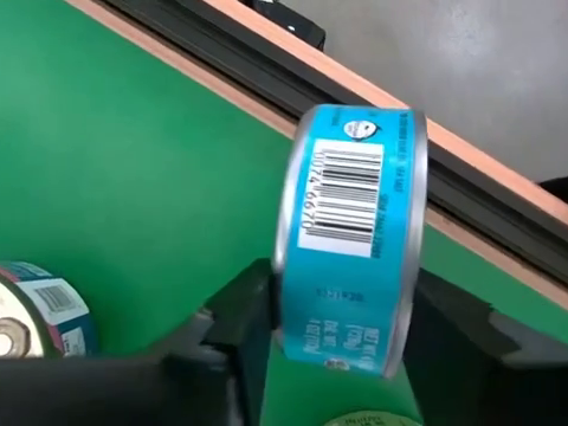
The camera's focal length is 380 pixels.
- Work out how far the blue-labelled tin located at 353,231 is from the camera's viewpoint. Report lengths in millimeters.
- 92mm
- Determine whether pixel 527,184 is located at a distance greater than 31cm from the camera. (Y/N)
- N
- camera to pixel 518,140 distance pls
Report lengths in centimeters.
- 93.0cm
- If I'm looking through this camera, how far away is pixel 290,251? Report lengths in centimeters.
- 9.5cm
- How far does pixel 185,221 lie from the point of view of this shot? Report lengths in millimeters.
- 173mm
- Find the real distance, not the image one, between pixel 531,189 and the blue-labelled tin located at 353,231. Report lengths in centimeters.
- 12.2cm
